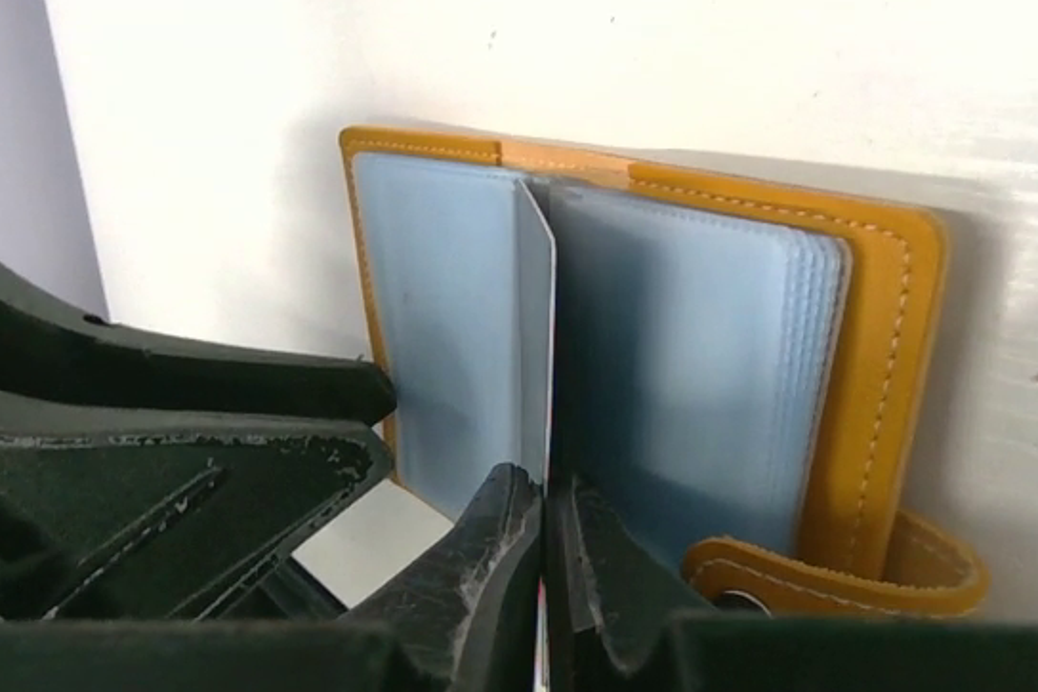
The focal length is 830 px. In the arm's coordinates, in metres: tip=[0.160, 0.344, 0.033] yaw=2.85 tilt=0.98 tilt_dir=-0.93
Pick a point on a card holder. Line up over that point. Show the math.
Card holder: pixel (735, 328)
Spot straight below the gripper: (641, 451)
Offset right in the image ≈ 0.029 m
Offset up in the image ≈ 0.035 m
Image right, in the arm's axes = (cos(yaw), sin(yaw)) = (cos(2.85), sin(2.85)) = (-0.958, 0.287)
Image up, in the arm's axes = (-sin(yaw), cos(yaw)) = (-0.287, -0.958)
Move = offset right · image right + offset up · image up = 0.029 · (-0.958, 0.287) + 0.035 · (-0.287, -0.958) = (-0.038, -0.025) m
New position = tip + move = (0.160, 0.344) + (-0.038, -0.025) = (0.122, 0.319) m
Distance to move = √((-0.038)² + (-0.025)²) = 0.045 m
Lined up before moving (within 0.02 m)? 0.045 ≥ 0.02, so no
